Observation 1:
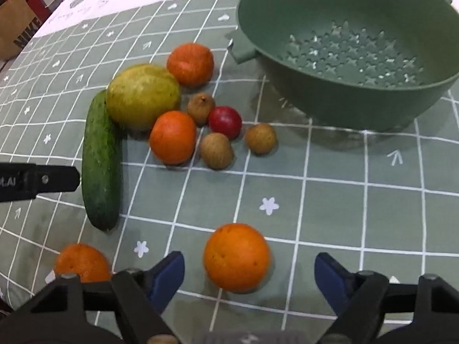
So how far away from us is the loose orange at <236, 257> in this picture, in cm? 17.3
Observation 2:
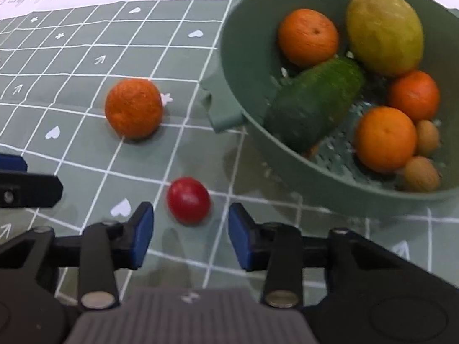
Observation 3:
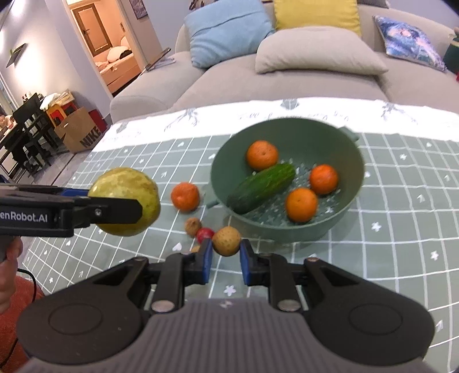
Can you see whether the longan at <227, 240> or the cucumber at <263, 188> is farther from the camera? cucumber
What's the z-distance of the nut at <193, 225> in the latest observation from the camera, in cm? 30.1
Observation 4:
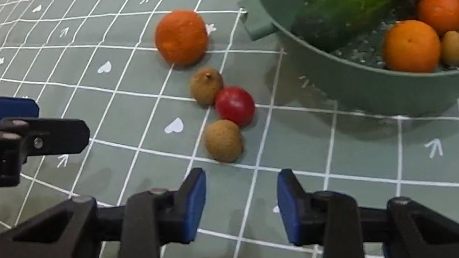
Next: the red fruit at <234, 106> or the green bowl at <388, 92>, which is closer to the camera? green bowl
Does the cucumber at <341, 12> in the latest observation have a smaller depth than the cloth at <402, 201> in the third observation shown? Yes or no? Yes.
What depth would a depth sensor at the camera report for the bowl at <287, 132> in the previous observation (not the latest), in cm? 32.4
